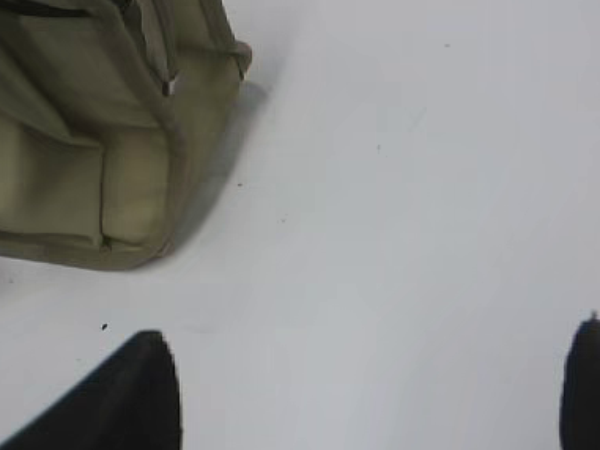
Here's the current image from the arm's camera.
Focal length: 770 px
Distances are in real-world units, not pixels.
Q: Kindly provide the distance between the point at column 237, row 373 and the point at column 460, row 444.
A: about 0.090 meters
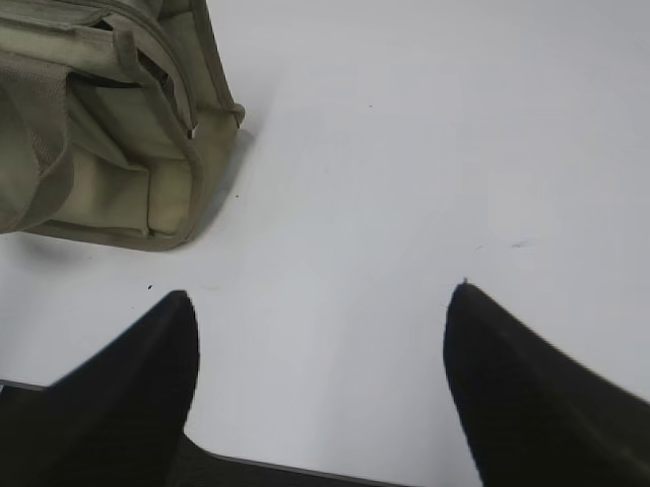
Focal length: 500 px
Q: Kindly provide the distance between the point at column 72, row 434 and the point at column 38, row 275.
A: about 0.298 meters
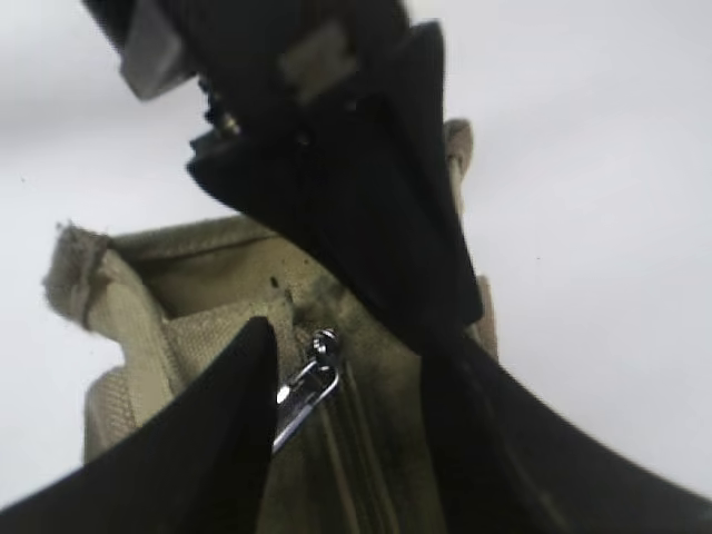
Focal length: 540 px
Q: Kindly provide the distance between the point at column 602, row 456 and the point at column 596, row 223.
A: about 0.267 meters
